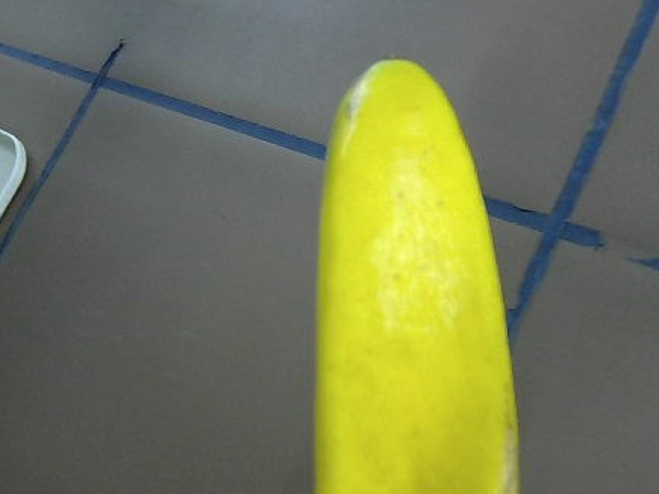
From the lens, pixel 553,79 is about thirty-nine centimetres away.
The distance from the camera to pixel 131,161 is fifty-three centimetres.
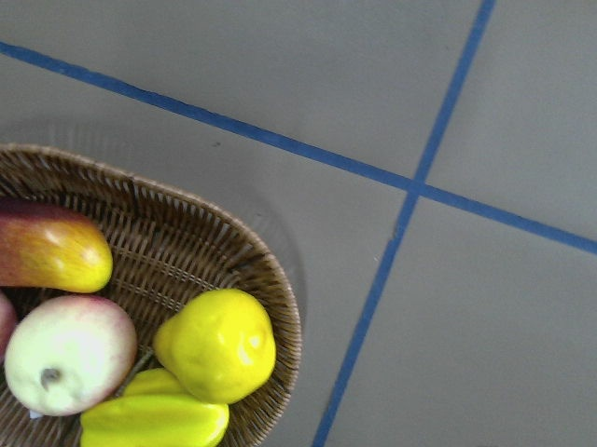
From the lens, pixel 68,154 is about twenty-nine centimetres away.
The distance from the camera to pixel 49,306 is twenty-eight centimetres.
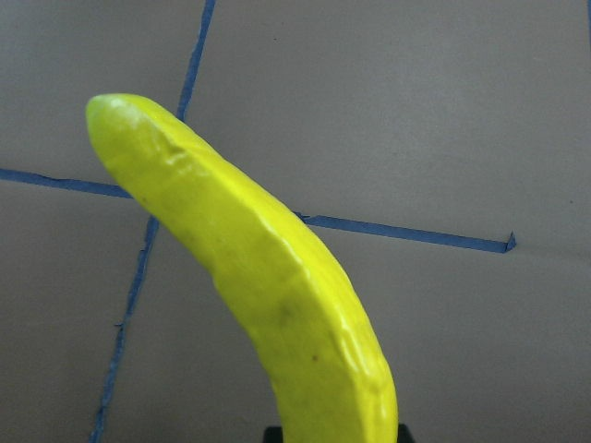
From the lens, pixel 82,401 is about thirty-two centimetres away.
The distance from the camera to pixel 536,413 is thirty-two centimetres.
